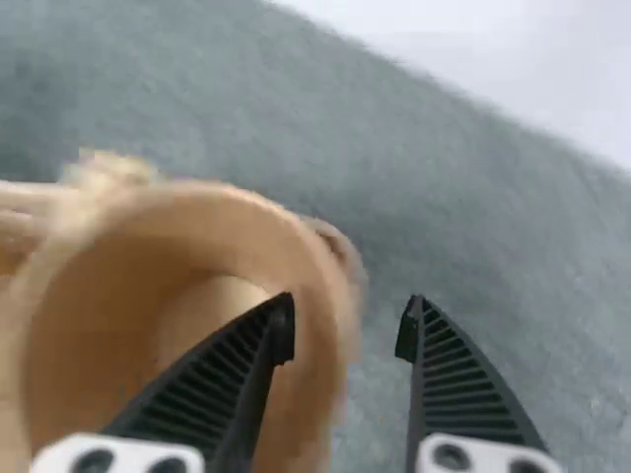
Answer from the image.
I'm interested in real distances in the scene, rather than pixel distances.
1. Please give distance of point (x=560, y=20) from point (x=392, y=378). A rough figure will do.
0.24 m.
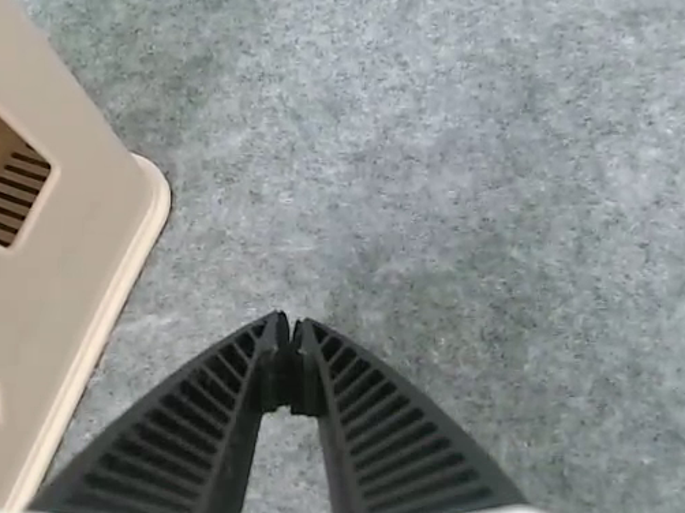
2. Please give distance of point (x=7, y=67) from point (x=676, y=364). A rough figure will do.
0.18 m.
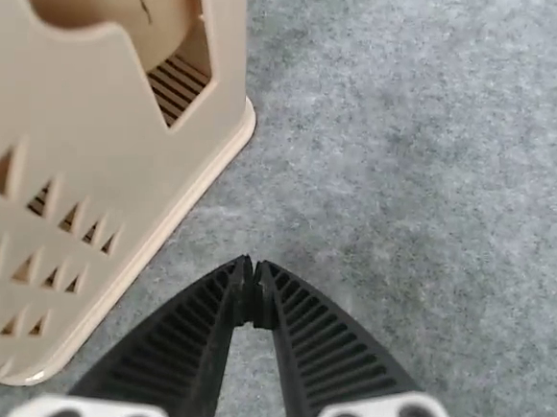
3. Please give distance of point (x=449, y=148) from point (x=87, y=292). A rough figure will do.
0.16 m.
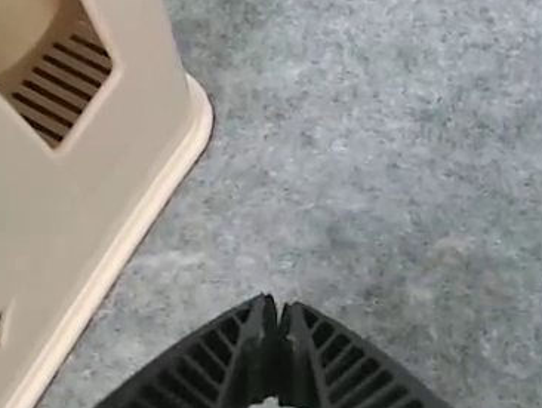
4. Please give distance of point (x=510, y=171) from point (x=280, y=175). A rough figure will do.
0.07 m.
